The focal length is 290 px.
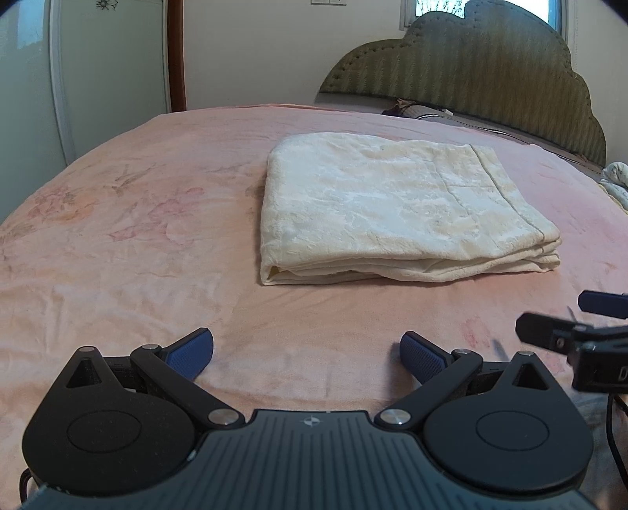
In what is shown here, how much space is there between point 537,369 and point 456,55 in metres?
1.743

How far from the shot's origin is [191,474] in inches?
1.65

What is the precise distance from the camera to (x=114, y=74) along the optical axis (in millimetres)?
790

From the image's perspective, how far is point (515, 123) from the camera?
131.7 cm

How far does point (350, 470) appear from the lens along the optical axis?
4.6cm

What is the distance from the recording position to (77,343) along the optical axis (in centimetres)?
13.9

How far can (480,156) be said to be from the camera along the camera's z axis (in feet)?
0.965

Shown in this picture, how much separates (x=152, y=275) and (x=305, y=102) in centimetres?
154.1

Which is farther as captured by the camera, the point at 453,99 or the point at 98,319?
the point at 453,99

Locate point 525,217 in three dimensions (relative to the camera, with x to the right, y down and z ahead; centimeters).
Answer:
(19.8, -4.3, 21.9)

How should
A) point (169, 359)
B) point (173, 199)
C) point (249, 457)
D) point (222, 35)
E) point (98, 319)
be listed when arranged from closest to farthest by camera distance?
point (249, 457) → point (169, 359) → point (98, 319) → point (173, 199) → point (222, 35)

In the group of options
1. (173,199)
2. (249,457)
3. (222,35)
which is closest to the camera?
(249,457)

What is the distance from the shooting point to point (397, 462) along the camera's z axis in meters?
0.047

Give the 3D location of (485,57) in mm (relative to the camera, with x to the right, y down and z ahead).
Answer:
(972, -1156, 1123)

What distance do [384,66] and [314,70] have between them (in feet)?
1.207

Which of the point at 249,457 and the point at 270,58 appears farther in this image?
the point at 270,58

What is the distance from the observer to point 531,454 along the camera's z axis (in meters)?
0.040

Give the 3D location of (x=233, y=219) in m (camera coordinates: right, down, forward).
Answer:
(-0.068, -0.039, 0.246)

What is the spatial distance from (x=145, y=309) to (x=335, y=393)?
0.417 feet

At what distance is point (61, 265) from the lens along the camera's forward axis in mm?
187

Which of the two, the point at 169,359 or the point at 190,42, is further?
the point at 190,42

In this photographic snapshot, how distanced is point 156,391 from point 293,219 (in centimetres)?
14.2

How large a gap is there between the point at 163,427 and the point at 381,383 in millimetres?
109
